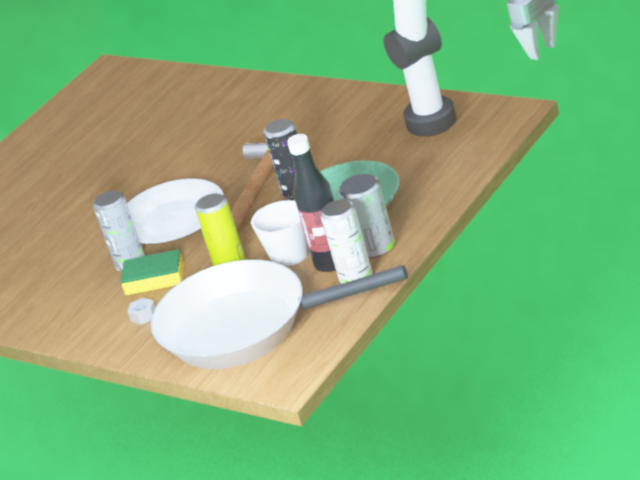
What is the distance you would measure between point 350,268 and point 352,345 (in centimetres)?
15.0

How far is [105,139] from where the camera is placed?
3458 millimetres

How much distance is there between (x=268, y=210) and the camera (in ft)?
9.788

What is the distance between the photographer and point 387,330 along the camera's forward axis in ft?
12.911

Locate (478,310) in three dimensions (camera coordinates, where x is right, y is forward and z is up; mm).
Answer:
(337, 3918, -150)

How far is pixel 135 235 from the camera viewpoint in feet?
9.964

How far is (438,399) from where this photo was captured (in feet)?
12.154

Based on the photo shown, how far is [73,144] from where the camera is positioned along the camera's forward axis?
3472 mm

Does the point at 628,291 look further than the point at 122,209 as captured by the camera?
Yes

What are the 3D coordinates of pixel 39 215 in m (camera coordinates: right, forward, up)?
(-0.499, 3.283, 0.044)

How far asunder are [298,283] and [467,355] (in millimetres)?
1036

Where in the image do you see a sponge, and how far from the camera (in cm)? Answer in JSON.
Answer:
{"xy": [152, 272], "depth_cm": 298.7}

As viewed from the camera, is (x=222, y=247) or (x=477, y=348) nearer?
(x=222, y=247)

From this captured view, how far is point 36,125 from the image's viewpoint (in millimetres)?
3571

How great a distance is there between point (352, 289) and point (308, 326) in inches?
3.80

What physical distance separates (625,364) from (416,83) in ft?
2.774

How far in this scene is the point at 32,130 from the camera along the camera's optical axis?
11.672 ft

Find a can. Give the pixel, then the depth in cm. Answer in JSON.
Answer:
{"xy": [117, 227], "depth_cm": 300.6}

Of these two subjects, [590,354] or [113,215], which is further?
[590,354]
